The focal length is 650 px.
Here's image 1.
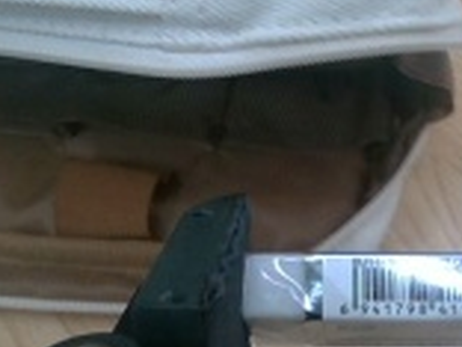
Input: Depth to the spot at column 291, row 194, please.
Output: 166 millimeters.
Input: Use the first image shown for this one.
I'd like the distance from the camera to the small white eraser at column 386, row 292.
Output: 80 millimeters.
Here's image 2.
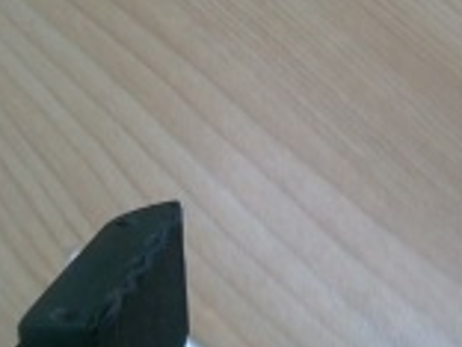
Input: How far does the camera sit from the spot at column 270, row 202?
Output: 178 millimeters.
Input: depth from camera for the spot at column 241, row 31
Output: 218 millimeters.
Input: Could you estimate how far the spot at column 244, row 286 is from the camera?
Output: 166 millimeters.
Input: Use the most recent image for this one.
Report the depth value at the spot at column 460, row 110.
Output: 183 millimeters.
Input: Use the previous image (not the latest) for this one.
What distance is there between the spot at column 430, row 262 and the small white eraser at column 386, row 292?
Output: 7 millimeters.
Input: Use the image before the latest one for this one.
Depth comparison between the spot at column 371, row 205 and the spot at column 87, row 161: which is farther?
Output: The spot at column 87, row 161.
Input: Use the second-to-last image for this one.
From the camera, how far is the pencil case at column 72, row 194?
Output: 172 millimeters.
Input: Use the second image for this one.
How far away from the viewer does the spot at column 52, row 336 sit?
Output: 70 millimeters.
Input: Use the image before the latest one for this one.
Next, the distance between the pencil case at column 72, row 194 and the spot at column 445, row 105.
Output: 97 millimeters.
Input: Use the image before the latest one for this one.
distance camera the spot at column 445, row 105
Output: 154 millimeters.
